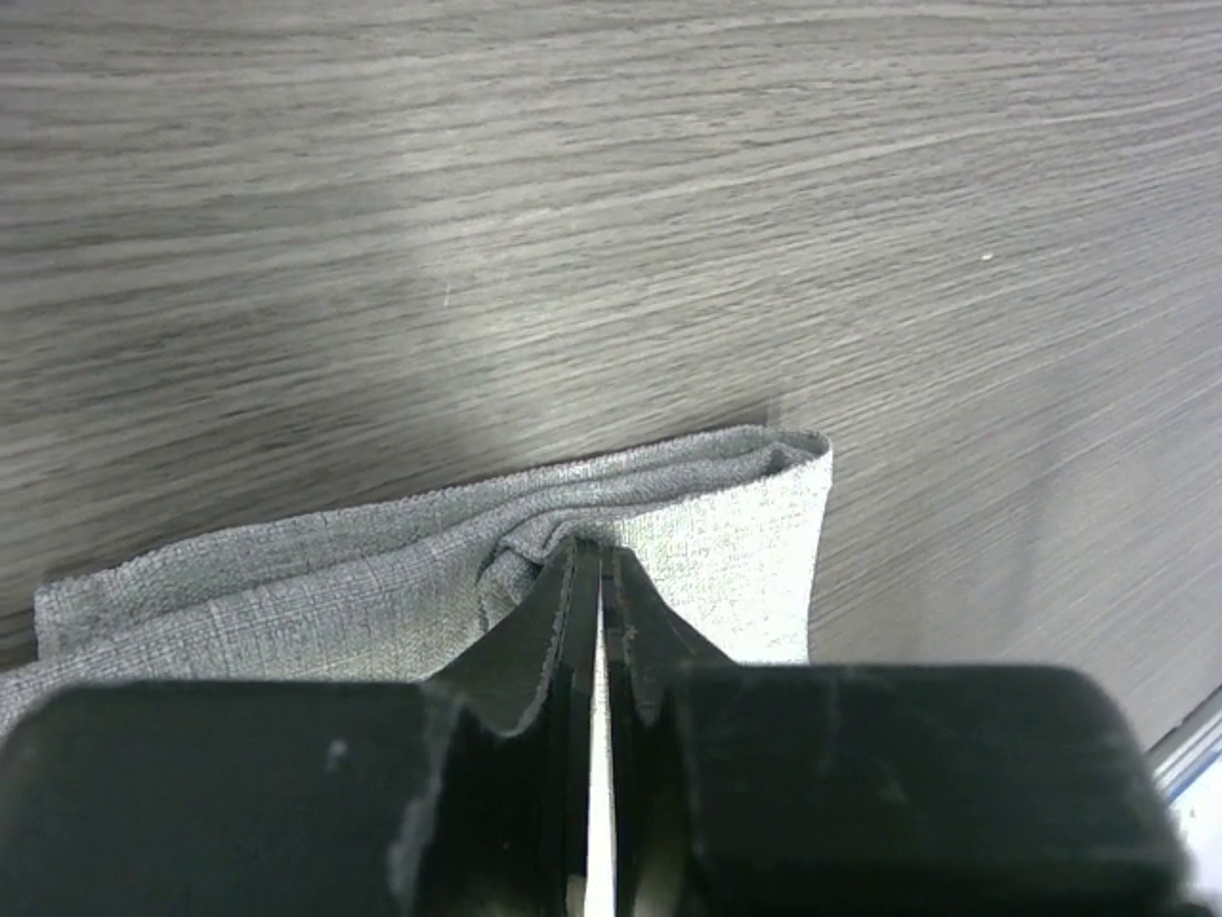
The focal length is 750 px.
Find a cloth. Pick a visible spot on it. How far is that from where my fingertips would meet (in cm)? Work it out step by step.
Where the fingertips would meet: at (595, 554), depth ≈ 14.9 cm
Cloth: at (371, 593), depth ≈ 13.2 cm
Forward = object depth - fingertip depth = 13.2 - 14.9 = -1.7 cm
Right of the fingertips ≈ -3.9 cm
Down from the fingertips ≈ 0.5 cm
Distance = sqrt(forward^2 + right^2 + down^2) = sqrt((-1.7)^2 + (-3.9)^2 + 0.5^2) = 4.3 cm
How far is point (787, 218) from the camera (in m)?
0.159
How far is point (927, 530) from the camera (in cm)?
23.7
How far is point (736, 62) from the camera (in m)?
0.138
